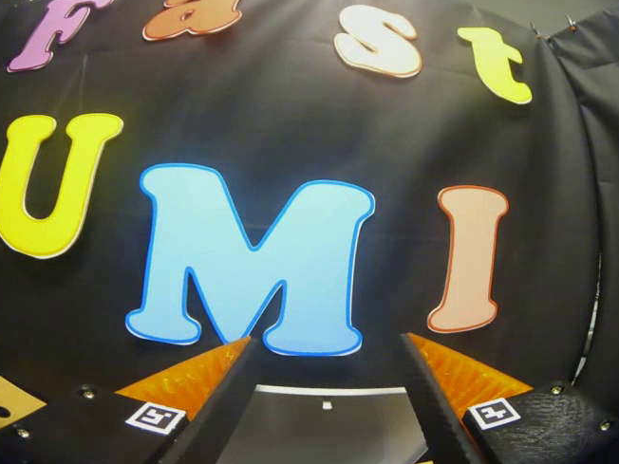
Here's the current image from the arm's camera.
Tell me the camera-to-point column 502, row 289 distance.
Approximately 460 millimeters
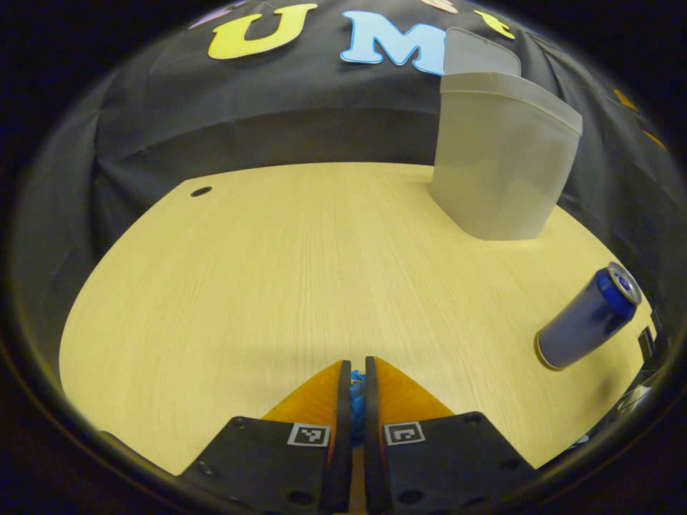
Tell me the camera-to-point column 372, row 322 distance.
Approximately 198 millimeters
